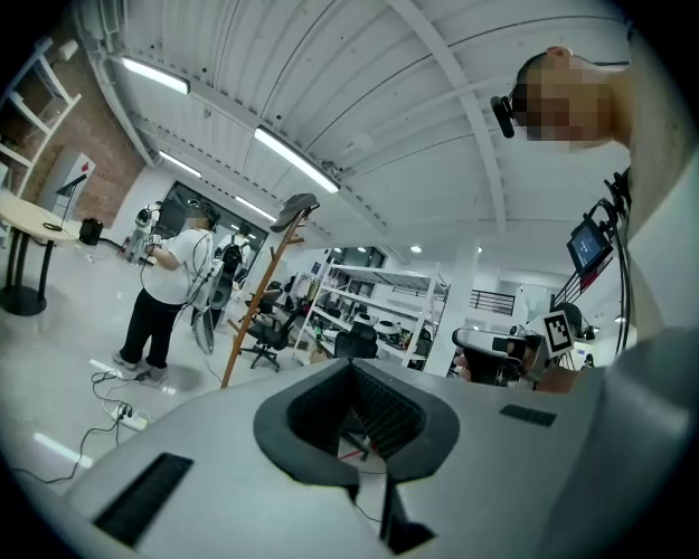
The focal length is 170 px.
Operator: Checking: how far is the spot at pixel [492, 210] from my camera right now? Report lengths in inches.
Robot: Around 64.8 in
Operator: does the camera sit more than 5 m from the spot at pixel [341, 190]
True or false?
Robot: False
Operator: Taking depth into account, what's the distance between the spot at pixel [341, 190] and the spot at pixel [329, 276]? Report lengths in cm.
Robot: Around 151.1 cm
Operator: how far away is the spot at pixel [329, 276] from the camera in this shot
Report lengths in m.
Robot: Around 3.120 m
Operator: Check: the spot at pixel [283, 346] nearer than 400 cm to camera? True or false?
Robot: True
